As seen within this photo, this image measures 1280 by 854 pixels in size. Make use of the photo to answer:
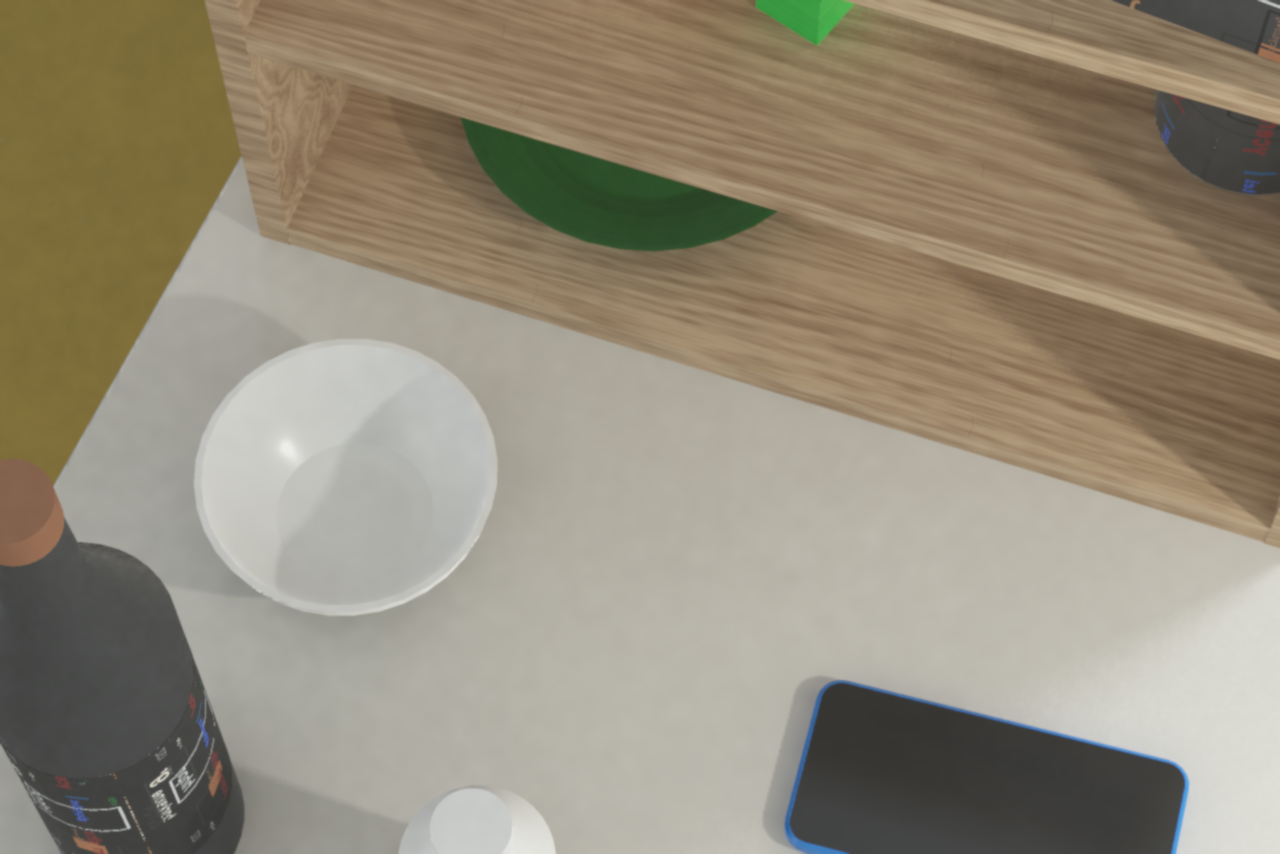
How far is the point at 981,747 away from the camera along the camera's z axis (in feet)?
4.087

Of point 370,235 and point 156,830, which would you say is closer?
point 156,830

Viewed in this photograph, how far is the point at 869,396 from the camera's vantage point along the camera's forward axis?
1.311 m

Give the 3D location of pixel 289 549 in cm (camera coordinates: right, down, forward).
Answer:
(-14.7, 5.2, 129.2)

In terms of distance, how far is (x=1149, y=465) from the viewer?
4.250ft

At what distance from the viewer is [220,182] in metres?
2.159

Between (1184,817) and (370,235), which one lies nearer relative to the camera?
(1184,817)

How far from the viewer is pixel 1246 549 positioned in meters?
1.293

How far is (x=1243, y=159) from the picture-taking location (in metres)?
1.152

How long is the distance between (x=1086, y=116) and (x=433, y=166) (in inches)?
12.41

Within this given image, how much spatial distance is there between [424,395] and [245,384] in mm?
76

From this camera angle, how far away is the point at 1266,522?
1283mm

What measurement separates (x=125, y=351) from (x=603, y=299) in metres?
0.836

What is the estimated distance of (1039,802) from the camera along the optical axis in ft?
4.052

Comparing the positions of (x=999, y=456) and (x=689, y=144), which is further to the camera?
(x=999, y=456)

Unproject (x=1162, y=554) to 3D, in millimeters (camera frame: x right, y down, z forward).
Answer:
(220, 54, 1292)

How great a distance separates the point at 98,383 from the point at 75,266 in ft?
0.310
